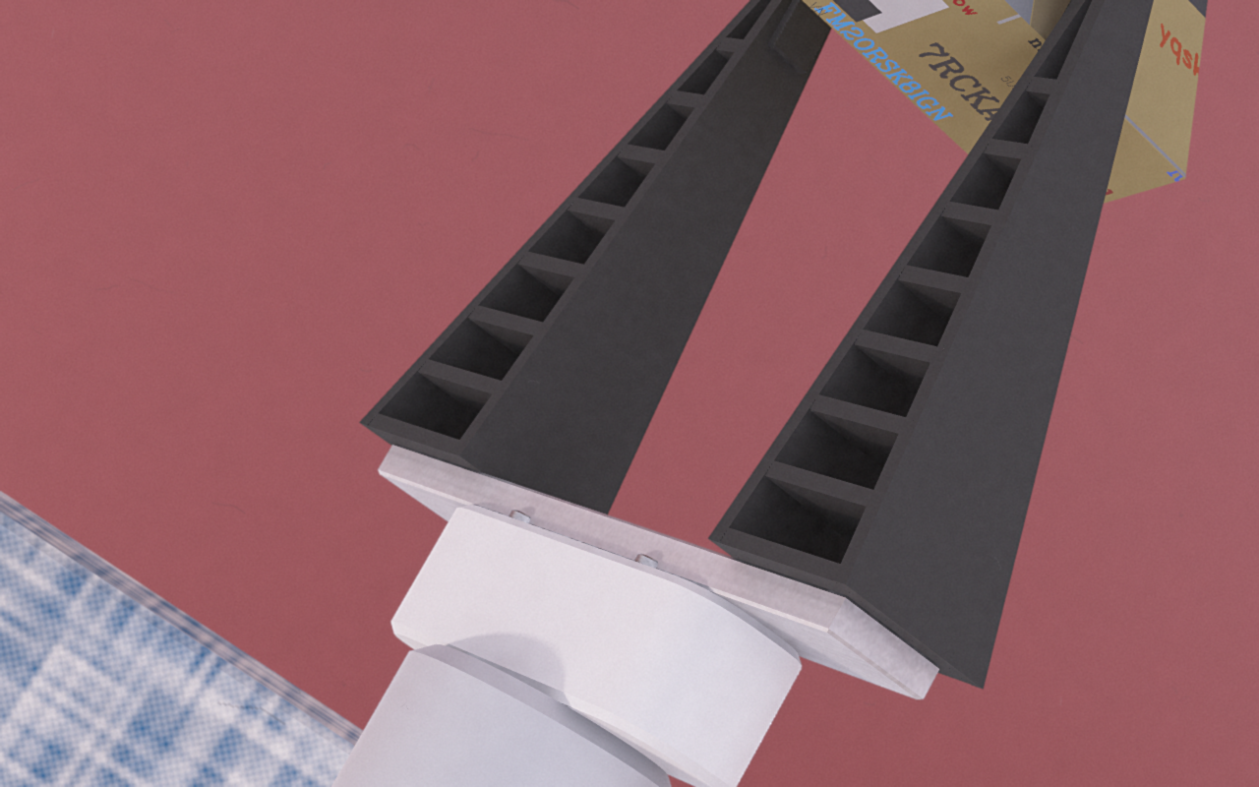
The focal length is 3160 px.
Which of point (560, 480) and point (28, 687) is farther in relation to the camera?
point (28, 687)

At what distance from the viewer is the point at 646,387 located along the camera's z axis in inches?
21.17

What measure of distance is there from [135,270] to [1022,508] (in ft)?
3.040

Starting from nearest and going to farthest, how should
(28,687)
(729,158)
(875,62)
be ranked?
(875,62) < (729,158) < (28,687)

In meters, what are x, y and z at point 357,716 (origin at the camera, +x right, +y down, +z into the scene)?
(-0.116, 0.138, 1.354)

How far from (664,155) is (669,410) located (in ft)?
2.688

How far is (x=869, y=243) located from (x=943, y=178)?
0.042 metres

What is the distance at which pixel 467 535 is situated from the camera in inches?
20.02

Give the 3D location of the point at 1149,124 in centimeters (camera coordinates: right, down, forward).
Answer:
(8.4, -4.3, 50.9)

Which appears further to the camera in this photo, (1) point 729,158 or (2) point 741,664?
(1) point 729,158

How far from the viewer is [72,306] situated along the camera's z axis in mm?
1351

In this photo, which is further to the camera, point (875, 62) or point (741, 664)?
point (875, 62)

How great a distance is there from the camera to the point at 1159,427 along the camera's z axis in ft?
4.435

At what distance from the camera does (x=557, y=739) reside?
1.544 feet

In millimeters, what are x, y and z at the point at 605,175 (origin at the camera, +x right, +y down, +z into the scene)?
(-4, -37, 544)

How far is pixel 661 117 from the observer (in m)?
0.545

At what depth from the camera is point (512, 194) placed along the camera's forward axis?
1.351 m

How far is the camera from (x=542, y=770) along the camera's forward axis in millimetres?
470

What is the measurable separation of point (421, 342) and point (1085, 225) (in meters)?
0.886

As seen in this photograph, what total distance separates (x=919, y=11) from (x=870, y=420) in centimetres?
7.2

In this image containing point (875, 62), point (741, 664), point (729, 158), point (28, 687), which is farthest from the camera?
point (28, 687)

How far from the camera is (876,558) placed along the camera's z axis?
445 mm

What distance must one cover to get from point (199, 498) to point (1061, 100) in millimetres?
914
